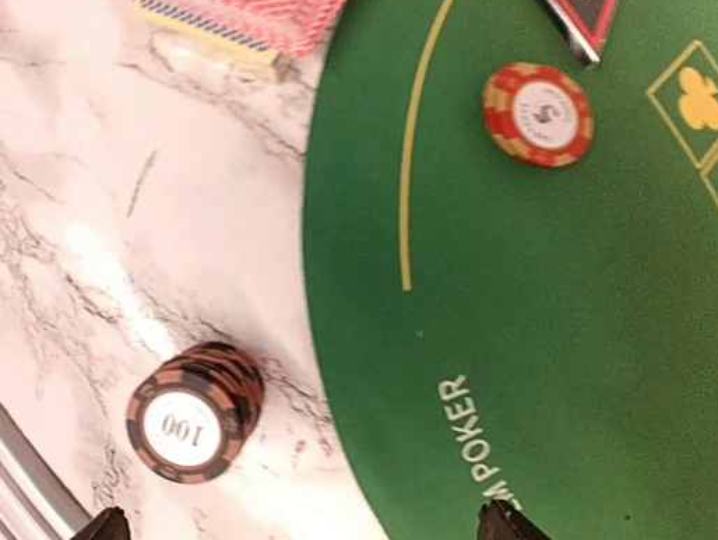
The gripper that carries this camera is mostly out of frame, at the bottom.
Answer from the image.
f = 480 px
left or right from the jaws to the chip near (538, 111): right
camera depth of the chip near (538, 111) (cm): 15
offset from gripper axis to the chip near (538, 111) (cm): right: 9; up: 8
